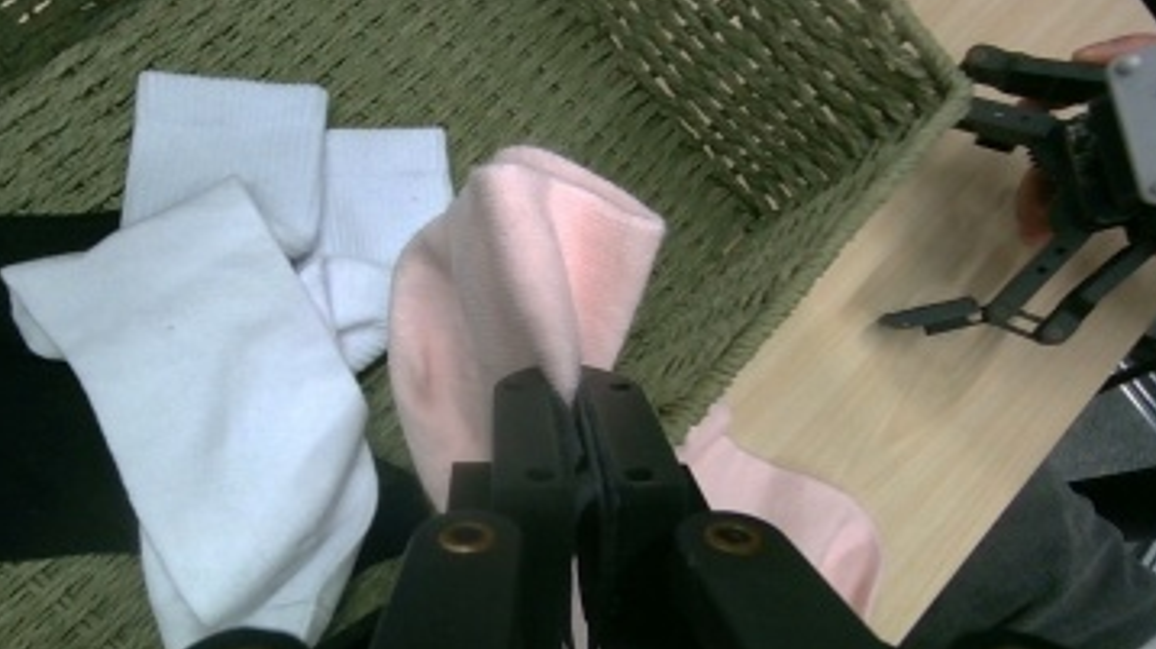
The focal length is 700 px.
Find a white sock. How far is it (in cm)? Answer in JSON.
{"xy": [179, 318], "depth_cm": 23.7}
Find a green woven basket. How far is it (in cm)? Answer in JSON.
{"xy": [753, 104], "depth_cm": 28.2}
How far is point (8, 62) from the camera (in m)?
0.257
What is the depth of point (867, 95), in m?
0.244
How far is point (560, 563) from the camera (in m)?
0.081
